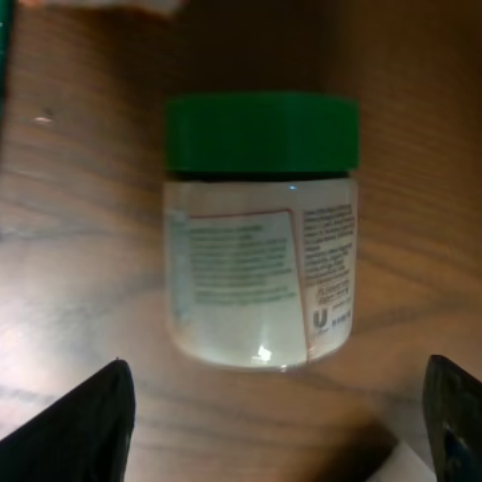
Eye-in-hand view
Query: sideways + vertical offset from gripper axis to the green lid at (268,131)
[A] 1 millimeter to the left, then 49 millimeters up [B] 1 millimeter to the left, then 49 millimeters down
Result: A
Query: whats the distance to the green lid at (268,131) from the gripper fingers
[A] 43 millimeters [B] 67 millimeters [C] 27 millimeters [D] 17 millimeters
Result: B
